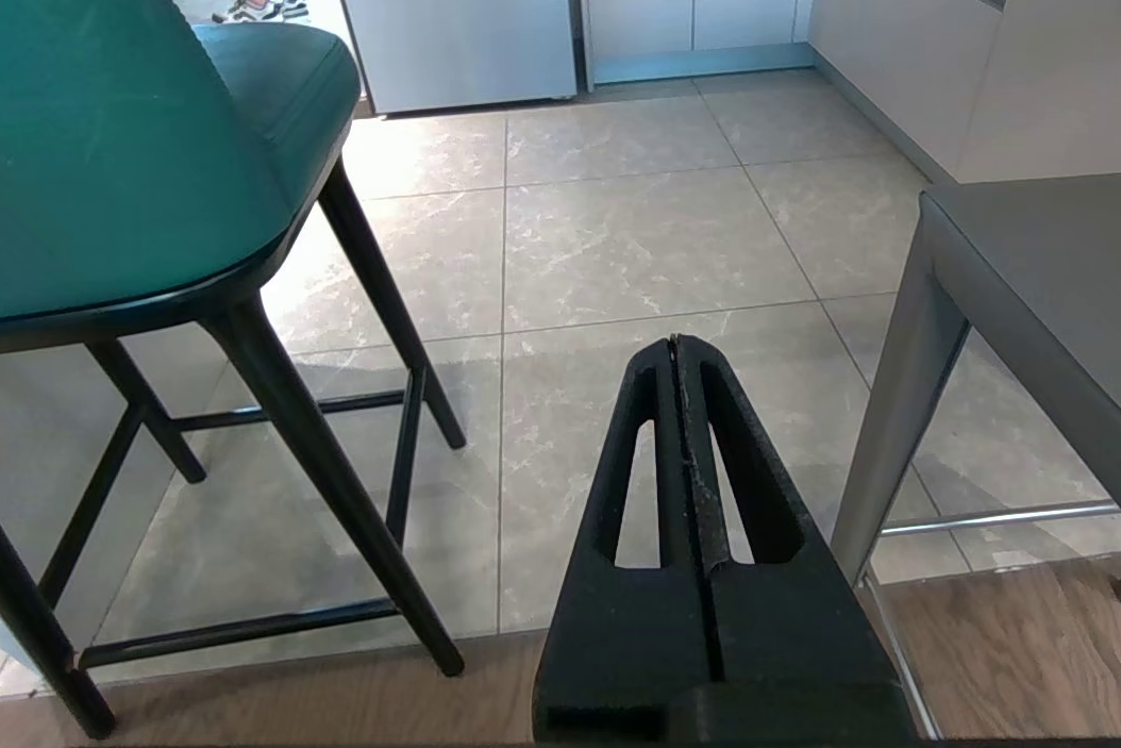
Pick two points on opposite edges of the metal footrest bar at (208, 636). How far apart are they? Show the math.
Actual size: about 32.9 cm
Edge pixels: (79, 659), (394, 604)
Size in the image = sqrt((394 - 79)^2 + (659 - 604)^2) = 320 px
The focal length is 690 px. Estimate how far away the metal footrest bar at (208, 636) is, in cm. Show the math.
Depth = focal length * actual size / size in the image = 690 * 32.9 / 320 = 70.9 cm
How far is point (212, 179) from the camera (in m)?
0.415
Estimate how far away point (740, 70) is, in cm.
218.6
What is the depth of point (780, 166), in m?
1.732
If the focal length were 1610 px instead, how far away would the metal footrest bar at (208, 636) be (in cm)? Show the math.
Depth = focal length * actual size / size in the image = 1610 * 32.9 / 320 = 165.5 cm
